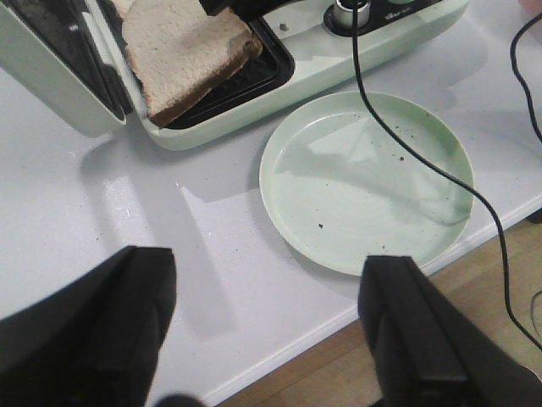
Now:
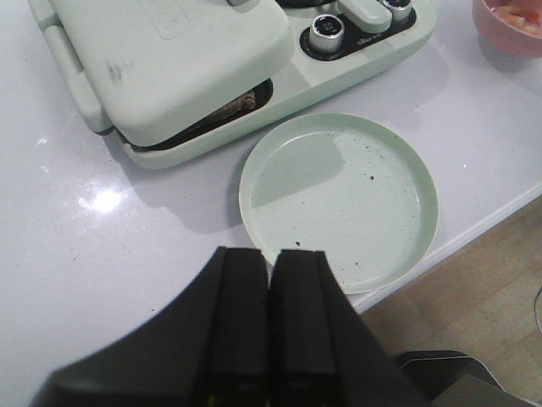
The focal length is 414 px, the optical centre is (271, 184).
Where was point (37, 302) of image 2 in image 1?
[60, 280]
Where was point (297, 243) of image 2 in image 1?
[320, 226]
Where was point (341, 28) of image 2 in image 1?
[367, 1]
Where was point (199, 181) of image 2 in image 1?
[221, 164]
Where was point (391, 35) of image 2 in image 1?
[422, 8]
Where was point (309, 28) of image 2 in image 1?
[334, 3]
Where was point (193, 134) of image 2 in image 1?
[212, 112]
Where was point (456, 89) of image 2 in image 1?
[495, 66]
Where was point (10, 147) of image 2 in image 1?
[41, 132]
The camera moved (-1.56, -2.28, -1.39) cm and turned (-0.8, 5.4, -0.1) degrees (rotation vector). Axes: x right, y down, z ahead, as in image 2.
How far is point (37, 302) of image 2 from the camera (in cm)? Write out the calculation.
Match in image 1: (60, 280)
Lens distortion: small
With the camera's turn undone = (60, 280) rotated by (0.8, -5.4, 0.1) degrees = (9, 279)
Disparity in x = 9 − 37 = -28 px
Pixels from centre = 9 − 271 = -262 px
Depth = (focal length × move right − pixels from centre × move ahead) / disparity = (414 × (-1.56) − (-262) × (-1.39)) / (-28) = (-645.84 − 364.18) / (-28) = -1010.02 / (-28) = 36.1 cm
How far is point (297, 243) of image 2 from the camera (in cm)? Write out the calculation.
Match in image 1: (320, 226)
Lens distortion: small
With the camera's turn undone = (320, 226) rotated by (0.8, -5.4, 0.1) degrees = (281, 220)
Disparity in y = 220 − 243 = -23 px
Pixels from centre = 220 − 184 = 36 px
Depth = (focal length × move down − pixels from centre × move ahead) / disparity = (414 × (-2.28) − 36 × (-1.39)) / (-23) = (-943.92 − (-50.04)) / (-23) = -893.88 / (-23) = 38.9 cm
